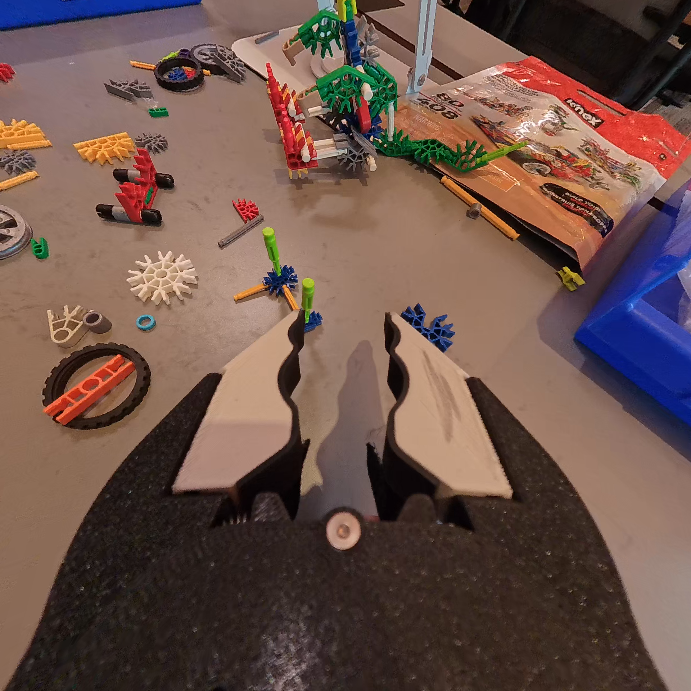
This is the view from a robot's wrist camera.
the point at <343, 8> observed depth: 17.3 centimetres
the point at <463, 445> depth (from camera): 7.2 centimetres
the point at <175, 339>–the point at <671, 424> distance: 31.8 centimetres
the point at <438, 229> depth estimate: 24.2 centimetres
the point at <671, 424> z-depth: 19.0 centimetres
